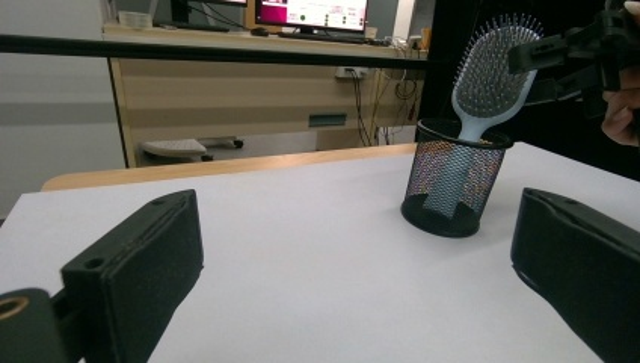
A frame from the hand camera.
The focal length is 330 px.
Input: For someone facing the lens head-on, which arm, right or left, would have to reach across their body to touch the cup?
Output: Right
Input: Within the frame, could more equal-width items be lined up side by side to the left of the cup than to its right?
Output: Yes
